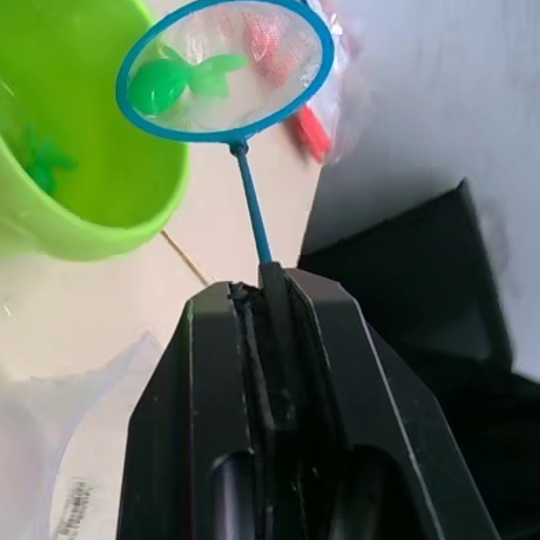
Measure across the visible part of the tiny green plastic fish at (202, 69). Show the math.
True size ≈ 4.2 cm
Edge pixels: (129, 89), (246, 58)
Apparent size = √((246 − 129)² + (89 − 58)²) = 121 px
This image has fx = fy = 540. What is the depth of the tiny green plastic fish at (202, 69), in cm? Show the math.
Depth = focal length × true size ÷ apparent size = 540 × 4.2 ÷ 121 = 18.7 cm
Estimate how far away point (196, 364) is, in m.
0.066
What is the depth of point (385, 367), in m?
0.066
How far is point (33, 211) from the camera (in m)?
0.168
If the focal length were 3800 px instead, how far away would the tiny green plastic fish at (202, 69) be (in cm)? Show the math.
Depth = focal length × true size ÷ apparent size = 3800 × 4.2 ÷ 121 = 131.9 cm
